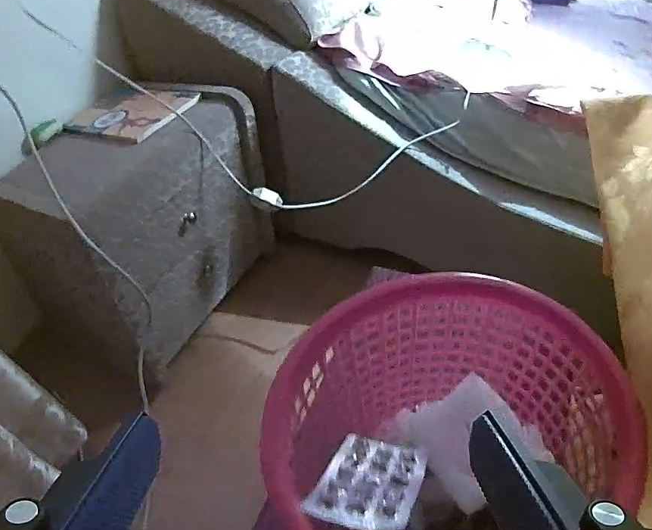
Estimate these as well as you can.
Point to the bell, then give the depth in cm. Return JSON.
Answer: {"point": null, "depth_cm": null}
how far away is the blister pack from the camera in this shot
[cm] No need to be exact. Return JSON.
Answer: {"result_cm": 24}
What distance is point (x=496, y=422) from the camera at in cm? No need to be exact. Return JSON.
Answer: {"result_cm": 10}
